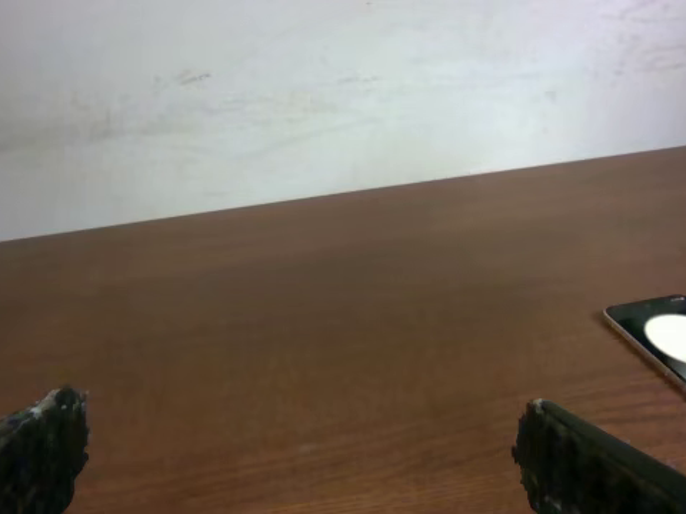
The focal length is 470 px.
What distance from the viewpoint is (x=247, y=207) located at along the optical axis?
62.8 centimetres

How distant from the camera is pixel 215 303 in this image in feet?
1.44

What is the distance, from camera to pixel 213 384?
13.65 inches

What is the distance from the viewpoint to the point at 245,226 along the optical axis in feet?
1.89

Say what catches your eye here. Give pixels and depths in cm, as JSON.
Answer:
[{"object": "pale wall", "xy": [283, 100], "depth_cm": 57.0}]

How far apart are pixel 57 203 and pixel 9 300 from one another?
0.531 ft

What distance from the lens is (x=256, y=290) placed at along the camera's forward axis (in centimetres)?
45.4

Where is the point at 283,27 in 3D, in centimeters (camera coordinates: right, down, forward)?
(-6.9, -26.5, 53.1)

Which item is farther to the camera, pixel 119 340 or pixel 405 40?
pixel 405 40

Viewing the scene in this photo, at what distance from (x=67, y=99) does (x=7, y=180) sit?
0.445 ft

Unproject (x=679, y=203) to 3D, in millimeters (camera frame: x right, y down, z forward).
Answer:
(383, -61, 553)

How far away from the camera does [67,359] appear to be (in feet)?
1.25

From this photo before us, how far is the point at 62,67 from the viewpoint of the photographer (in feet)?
1.66

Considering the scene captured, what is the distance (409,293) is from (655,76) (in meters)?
0.50

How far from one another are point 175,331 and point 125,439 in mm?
113

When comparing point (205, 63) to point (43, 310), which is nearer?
point (43, 310)

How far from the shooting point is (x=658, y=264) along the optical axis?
0.45m

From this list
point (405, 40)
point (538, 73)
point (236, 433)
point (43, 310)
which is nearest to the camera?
point (236, 433)
